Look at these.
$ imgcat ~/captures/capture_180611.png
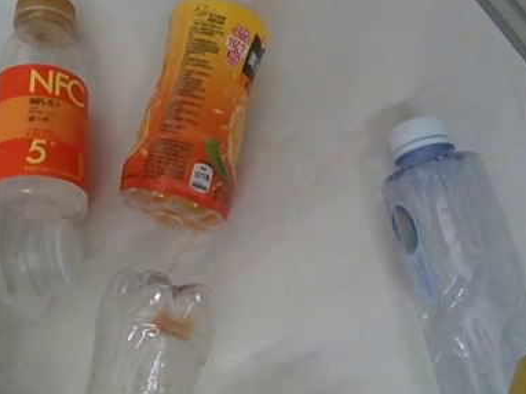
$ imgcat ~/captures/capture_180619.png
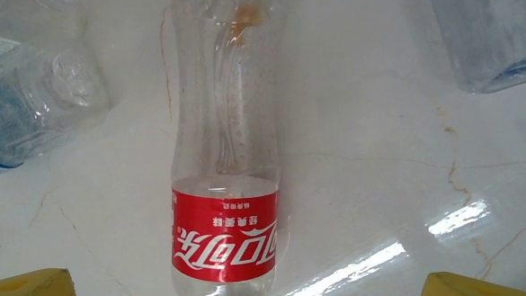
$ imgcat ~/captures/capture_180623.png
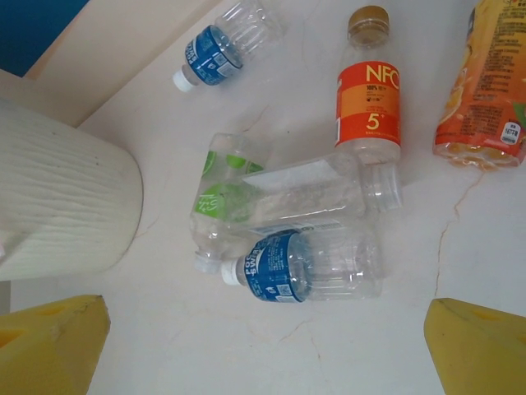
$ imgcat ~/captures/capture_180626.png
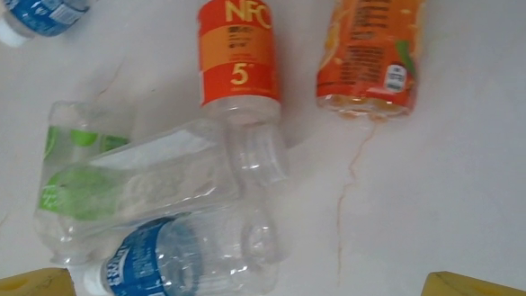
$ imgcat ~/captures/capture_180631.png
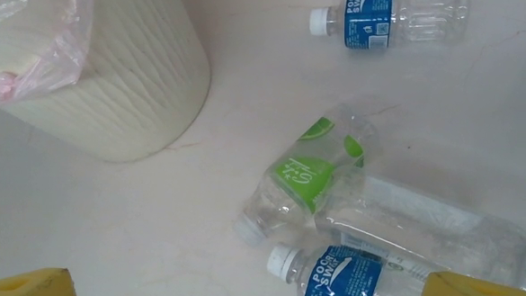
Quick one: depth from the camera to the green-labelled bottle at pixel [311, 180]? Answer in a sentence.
The camera is separated from the green-labelled bottle at pixel [311, 180] by 317 mm.

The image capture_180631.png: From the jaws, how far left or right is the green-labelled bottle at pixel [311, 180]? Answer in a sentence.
The left/right displacement of the green-labelled bottle at pixel [311, 180] relative to the tool tip is 59 mm to the right.

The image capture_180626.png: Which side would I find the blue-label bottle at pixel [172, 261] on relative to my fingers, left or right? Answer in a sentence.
To grasp the blue-label bottle at pixel [172, 261], the jaws have to slide left.

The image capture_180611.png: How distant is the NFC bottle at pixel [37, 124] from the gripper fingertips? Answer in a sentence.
The distance separating the NFC bottle at pixel [37, 124] from the fingertips is 249 mm.

